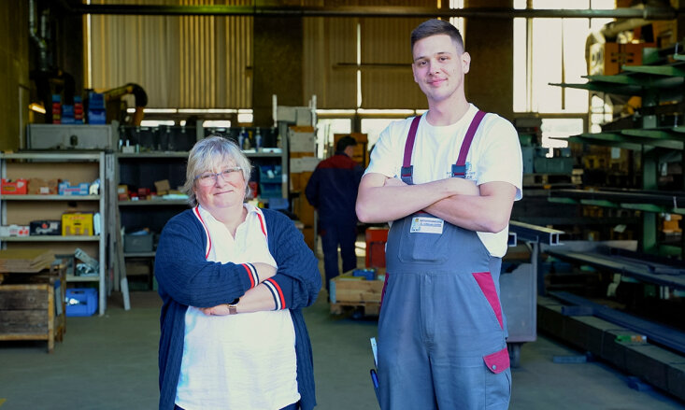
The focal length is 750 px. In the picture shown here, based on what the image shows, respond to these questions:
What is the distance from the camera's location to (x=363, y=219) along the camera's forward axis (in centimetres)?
220

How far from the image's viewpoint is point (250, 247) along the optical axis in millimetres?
2186

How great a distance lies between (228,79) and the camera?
17297mm

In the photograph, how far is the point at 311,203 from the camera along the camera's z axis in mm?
7727

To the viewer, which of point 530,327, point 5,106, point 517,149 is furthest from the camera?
point 5,106

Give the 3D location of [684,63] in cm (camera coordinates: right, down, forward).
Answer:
(251, -103, 548)

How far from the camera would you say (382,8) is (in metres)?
13.1

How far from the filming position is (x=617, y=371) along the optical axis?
16.4ft

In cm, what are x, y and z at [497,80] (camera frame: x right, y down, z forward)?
(312, -250, 1507)

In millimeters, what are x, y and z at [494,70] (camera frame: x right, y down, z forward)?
(3065, -2707, 15055)

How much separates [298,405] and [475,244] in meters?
0.72

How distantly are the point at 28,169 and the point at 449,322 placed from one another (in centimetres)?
623

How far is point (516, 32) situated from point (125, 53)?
923cm

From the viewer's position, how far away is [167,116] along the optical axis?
17250mm

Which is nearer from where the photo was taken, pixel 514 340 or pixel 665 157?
pixel 514 340

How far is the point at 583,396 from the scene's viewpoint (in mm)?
4434

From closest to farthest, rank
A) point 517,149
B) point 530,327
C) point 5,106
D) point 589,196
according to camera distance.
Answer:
point 517,149, point 530,327, point 589,196, point 5,106

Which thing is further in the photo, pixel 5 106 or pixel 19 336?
pixel 5 106

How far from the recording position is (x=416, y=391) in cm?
200

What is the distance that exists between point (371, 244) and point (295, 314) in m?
5.50

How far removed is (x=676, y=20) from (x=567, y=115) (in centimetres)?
502

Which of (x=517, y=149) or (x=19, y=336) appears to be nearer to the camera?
(x=517, y=149)

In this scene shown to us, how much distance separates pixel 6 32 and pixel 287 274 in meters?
6.93
